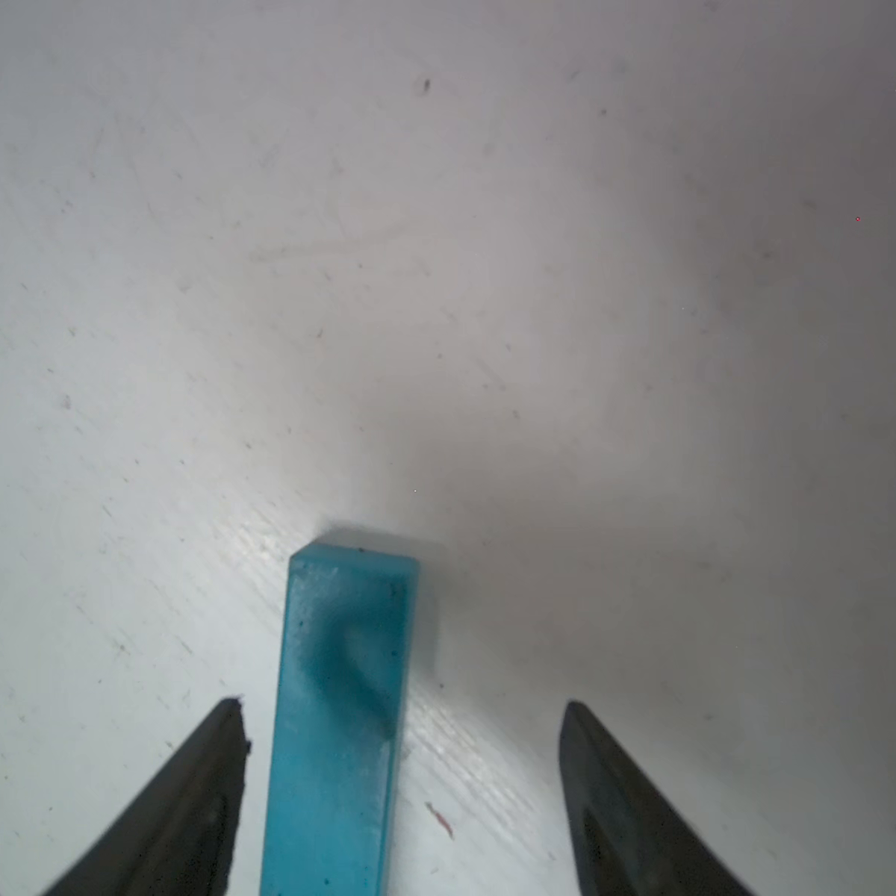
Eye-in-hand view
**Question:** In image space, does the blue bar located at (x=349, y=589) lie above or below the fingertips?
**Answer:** Above.

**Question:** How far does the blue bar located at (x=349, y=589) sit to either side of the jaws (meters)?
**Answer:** 0.010m left.

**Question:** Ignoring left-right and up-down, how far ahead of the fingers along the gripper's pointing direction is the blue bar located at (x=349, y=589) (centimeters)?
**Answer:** 2.5cm.

